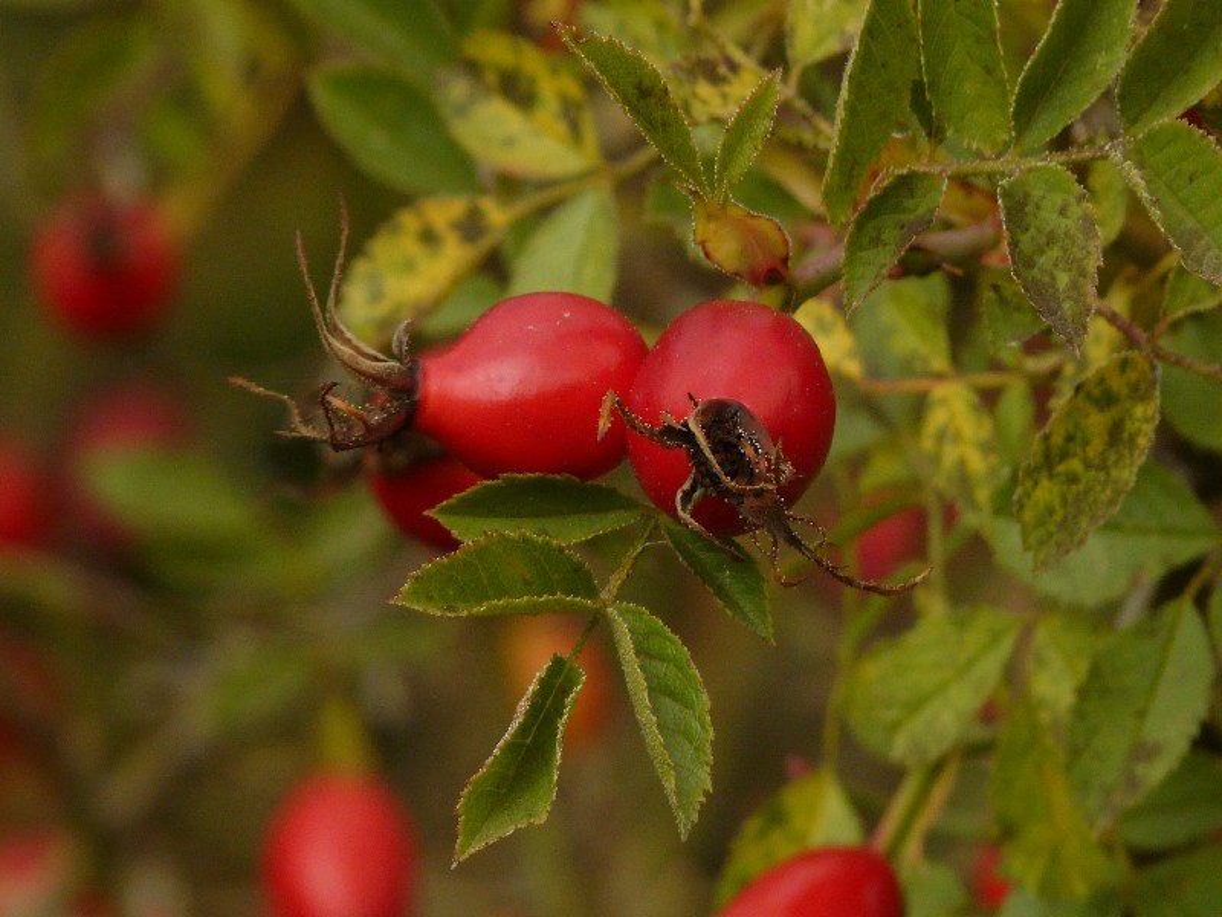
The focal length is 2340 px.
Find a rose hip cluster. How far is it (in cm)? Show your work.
Position in the image: (591, 410)
Endpoints: (239, 382), (830, 433)
Span in pixels = sqrt((830 - 239)^2 + (433 - 382)^2) = 593 px
True span: about 4.4 cm
Distance from the camera = focal length * true span / span in pixels = 2340 * 4.4 / 593 = 17.4 cm
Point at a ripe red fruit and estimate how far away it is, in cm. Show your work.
Position in the image: (532, 387)
Endpoints: (413, 427), (645, 347)
Span in pixels = sqrt((645 - 413)^2 + (427 - 347)^2) = 245 px
True span: about 1.9 cm
Distance from the camera = focal length * true span / span in pixels = 2340 * 1.9 / 245 = 18.1 cm
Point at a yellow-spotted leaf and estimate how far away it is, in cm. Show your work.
Position in the image: (1086, 457)
Endpoints: (1034, 566), (1144, 356)
Span in pixels = sqrt((1144 - 1034)^2 + (566 - 356)^2) = 237 px
True span: about 1.8 cm
Distance from the camera = focal length * true span / span in pixels = 2340 * 1.8 / 237 = 17.8 cm
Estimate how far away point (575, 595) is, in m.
0.17
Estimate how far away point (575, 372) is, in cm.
17.4
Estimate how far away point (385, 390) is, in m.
0.18
